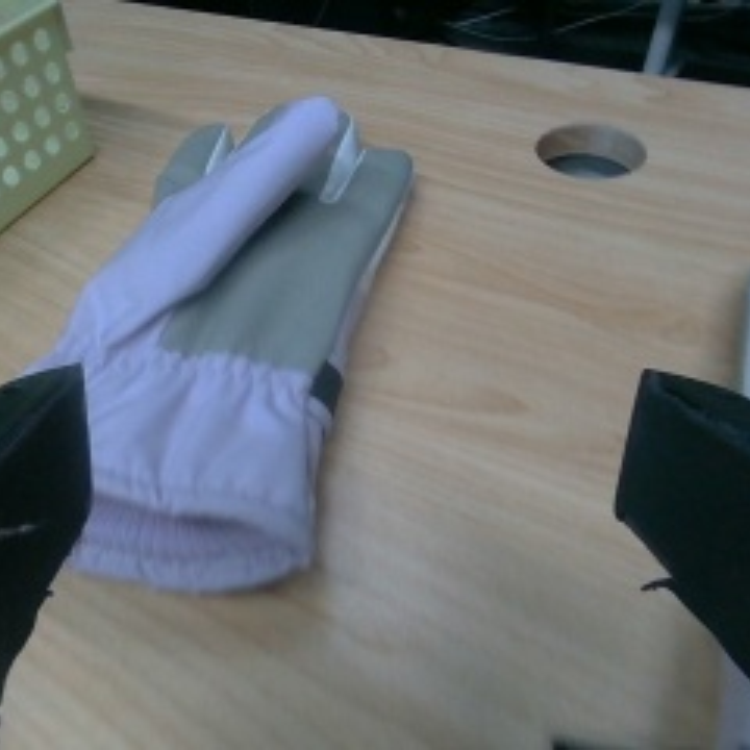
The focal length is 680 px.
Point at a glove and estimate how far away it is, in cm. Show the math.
Position in the image: (217, 310)
Endpoints: (79, 302), (338, 371)
Apparent span = √((338 − 79)² + (371 − 302)²) = 268 px
Real span ≈ 9.5 cm
Distance = focal length × real span ÷ apparent span = 680 × 9.5 ÷ 268 = 24.1 cm
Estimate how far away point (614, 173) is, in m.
0.321
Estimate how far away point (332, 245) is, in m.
0.257
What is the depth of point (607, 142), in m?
0.336
